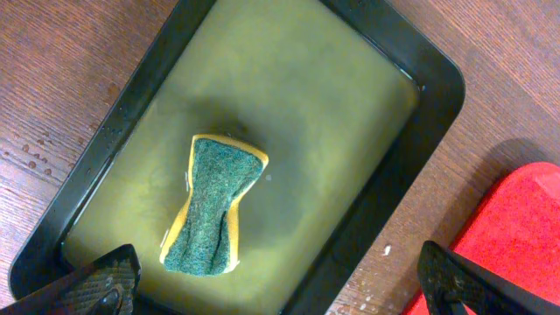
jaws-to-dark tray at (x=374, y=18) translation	Right: 0.067 meters, up: 0.073 meters, forward: 0.152 meters
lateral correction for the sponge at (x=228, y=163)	Left: 0.032 meters
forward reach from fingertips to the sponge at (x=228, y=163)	0.090 meters
